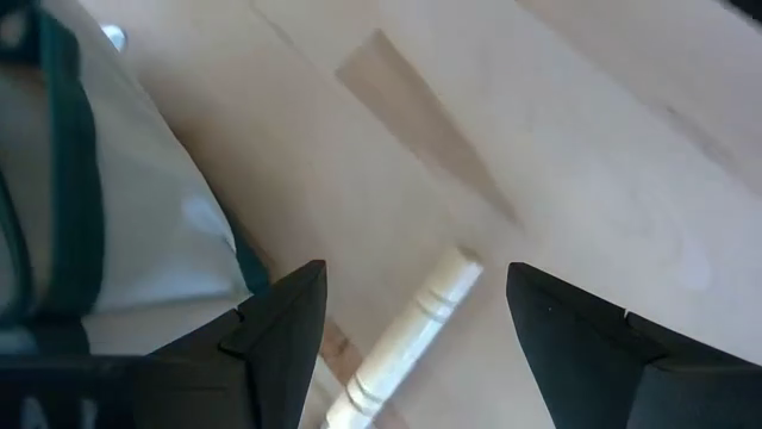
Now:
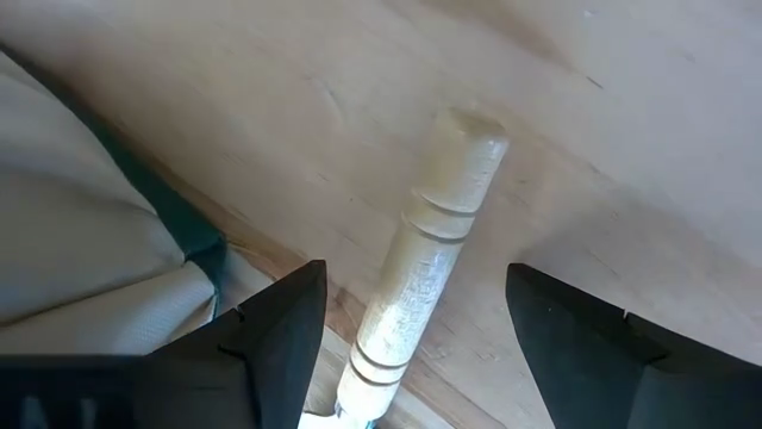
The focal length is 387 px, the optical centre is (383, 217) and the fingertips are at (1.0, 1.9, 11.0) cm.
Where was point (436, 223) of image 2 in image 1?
[430, 303]
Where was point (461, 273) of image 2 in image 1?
[435, 348]
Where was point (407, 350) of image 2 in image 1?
[389, 392]
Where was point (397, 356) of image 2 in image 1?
[382, 394]
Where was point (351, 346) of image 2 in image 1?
[347, 381]
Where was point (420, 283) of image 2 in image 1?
[412, 341]
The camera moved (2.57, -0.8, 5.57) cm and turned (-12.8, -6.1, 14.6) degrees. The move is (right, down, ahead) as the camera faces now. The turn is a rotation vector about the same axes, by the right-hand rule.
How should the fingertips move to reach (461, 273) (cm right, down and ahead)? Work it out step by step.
In image 1: (435, 348)
Lens distortion: small
Without the rotation = (435, 348) rotated by (12.8, 6.1, -14.6) degrees = (494, 238)
Shift in y = 238 − 273 = -35 px
Pixels from centre = 238 − 217 = 21 px
Depth = (focal length × move down − pixels from centre × move ahead) ÷ shift = (387 × (-0.8) − 21 × 5.57) ÷ (-35) = (-309.6 − 116.97) ÷ (-35) = -426.57 ÷ (-35) = 12.2 cm
Right of the camera = (x − centre x) × depth ÷ focal length = (461 − 383) × 12.2 ÷ 387 = 2.5 cm
Down from the camera = (y − centre y) × depth ÷ focal length = (273 − 217) × 12.2 ÷ 387 = 1.8 cm
From the fingertips = (right, down, depth) − fingertips = (2.5, 1.8, 12.2) − (1.0, 1.9, 11.0) = (1.5, -0.1, 1.2) cm
Between the fingers? maybe
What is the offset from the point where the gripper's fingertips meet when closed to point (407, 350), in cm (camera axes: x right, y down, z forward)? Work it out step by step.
In image 1: (389, 392)
Lens distortion: small
Without the rotation = (389, 392) rotated by (12.8, 6.1, -14.6) degrees = (459, 287)
Shift in y = 287 − 350 = -63 px
Pixels from centre = 287 − 217 = 70 px
Depth = (focal length × move down − pixels from centre × move ahead) ÷ shift = (387 × (-0.8) − 70 × 5.57) ÷ (-63) = (-309.6 − 389.9) ÷ (-63) = -699.5 ÷ (-63) = 11.1 cm
Right of the camera = (x − centre x) × depth ÷ focal length = (407 − 383) × 11.1 ÷ 387 = 0.7 cm
Down from the camera = (y − centre y) × depth ÷ focal length = (350 − 217) × 11.1 ÷ 387 = 3.8 cm
From the fingertips = (right, down, depth) − fingertips = (0.7, 3.8, 11.1) − (1.0, 1.9, 11.0) = (-0.3, 1.9, 0.1) cm
Between the fingers? no
